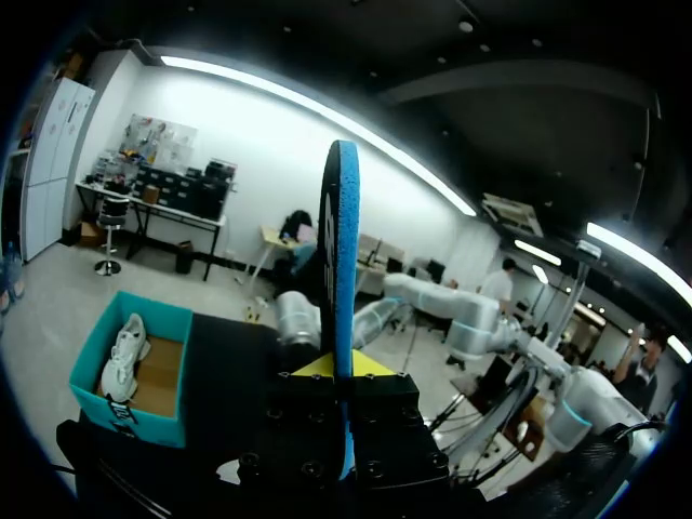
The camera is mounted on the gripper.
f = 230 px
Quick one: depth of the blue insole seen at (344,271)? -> Approximately 0.079 m.
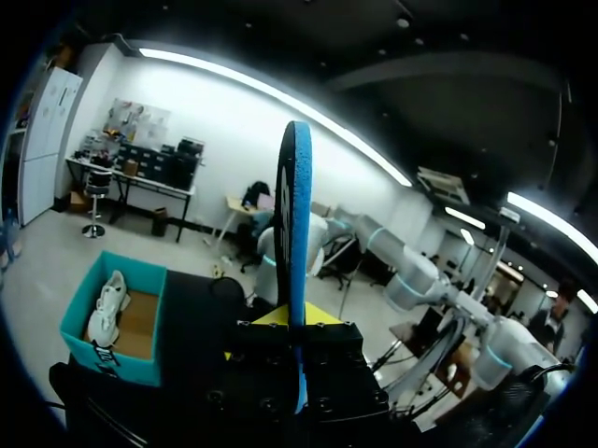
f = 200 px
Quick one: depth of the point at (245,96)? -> Approximately 2.391 m.
